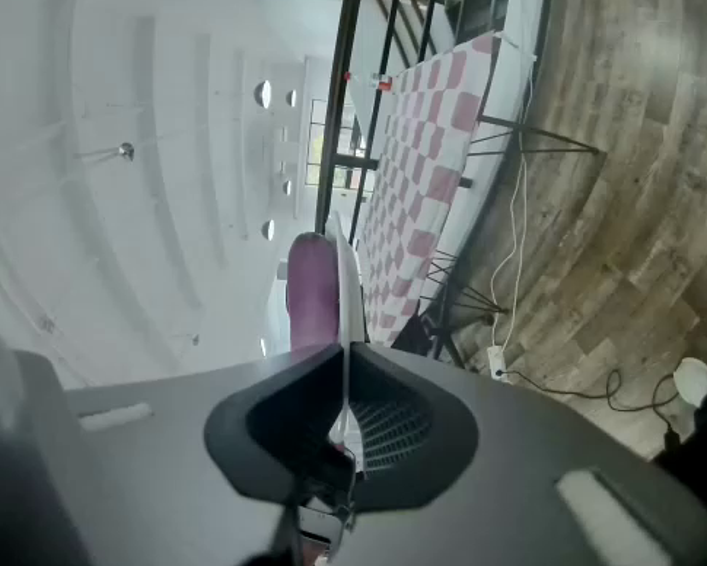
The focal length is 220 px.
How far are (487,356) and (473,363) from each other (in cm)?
15.3

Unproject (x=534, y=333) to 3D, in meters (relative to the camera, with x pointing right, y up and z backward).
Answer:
(0.894, -0.284, -0.938)

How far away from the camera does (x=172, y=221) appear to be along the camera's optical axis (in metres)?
3.048

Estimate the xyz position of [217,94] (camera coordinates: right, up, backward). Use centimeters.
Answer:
(-280.7, 370.6, -301.5)

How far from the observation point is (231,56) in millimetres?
2769

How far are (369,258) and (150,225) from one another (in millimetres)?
3615

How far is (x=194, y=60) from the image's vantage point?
6.984 ft

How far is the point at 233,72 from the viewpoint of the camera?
3.086 meters

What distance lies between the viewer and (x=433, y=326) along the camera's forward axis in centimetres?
153.8

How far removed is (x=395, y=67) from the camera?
162.9 cm

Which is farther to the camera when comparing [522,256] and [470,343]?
[470,343]

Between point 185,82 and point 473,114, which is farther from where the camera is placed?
point 185,82

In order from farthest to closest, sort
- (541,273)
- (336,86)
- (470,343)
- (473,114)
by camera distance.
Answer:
(470,343)
(541,273)
(336,86)
(473,114)

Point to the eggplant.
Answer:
[311, 296]

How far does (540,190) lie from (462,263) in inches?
29.19

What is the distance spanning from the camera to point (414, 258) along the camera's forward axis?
65.8 centimetres

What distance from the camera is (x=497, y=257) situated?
118.3cm

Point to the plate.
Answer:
(346,289)

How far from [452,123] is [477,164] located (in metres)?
1.047
